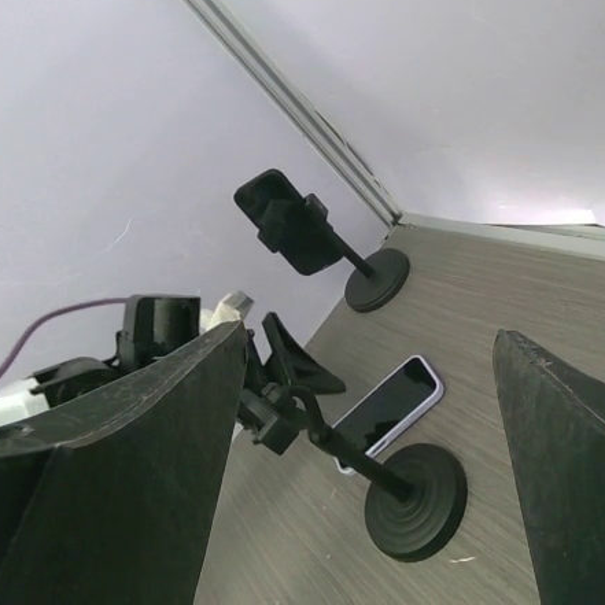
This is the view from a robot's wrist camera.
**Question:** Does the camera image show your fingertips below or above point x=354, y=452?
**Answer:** Above

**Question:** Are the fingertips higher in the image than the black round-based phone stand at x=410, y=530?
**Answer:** Yes

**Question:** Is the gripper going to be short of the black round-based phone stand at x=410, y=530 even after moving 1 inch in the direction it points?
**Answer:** Yes

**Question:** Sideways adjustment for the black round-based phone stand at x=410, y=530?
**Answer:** Right by 1.3 inches

